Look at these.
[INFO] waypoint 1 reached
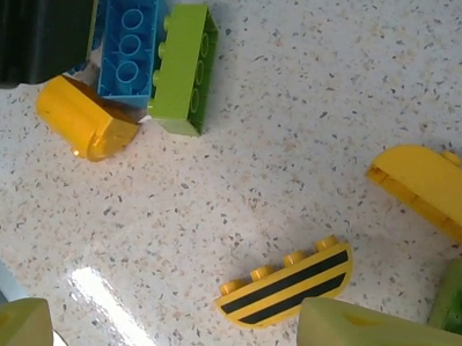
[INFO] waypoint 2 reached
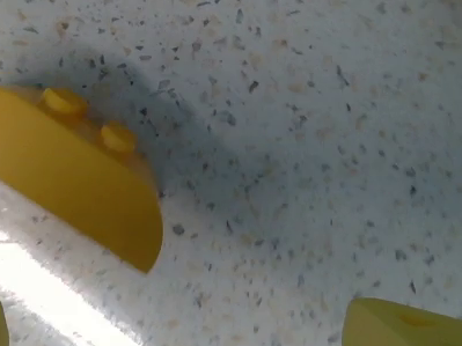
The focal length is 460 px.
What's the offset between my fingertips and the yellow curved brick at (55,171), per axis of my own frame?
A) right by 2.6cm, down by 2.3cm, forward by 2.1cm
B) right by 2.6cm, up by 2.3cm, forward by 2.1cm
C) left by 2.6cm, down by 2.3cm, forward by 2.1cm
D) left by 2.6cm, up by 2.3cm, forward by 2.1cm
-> D)
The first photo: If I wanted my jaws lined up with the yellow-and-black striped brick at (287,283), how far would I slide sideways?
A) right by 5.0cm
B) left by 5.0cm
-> A)
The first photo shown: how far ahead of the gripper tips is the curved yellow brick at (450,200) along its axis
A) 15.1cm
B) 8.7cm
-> B)
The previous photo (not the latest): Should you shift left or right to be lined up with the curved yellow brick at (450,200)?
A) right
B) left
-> A)
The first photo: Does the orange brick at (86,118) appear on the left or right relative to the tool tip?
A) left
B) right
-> A)
